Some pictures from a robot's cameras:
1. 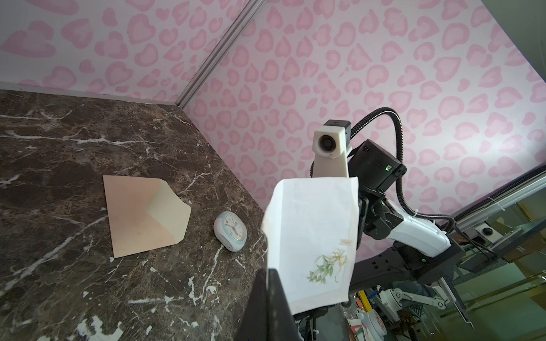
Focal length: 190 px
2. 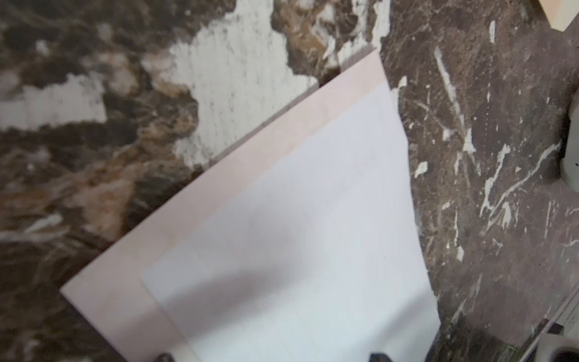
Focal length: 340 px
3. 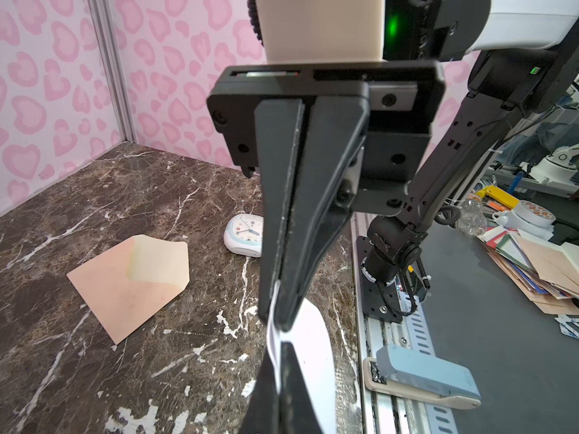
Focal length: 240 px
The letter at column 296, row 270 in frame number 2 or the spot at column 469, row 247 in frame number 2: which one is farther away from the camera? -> The spot at column 469, row 247 in frame number 2.
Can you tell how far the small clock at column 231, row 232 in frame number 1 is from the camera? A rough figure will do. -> About 20 inches.
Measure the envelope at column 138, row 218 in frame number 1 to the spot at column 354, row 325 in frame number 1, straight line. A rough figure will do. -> About 33 inches.
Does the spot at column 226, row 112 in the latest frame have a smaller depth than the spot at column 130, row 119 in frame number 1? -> Yep.
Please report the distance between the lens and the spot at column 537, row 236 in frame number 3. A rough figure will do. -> About 28 inches.
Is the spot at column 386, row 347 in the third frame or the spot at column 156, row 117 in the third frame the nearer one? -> The spot at column 386, row 347 in the third frame.
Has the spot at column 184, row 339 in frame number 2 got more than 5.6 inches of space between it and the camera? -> Nope.
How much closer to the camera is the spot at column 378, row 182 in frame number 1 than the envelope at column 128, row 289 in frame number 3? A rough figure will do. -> 4 inches.
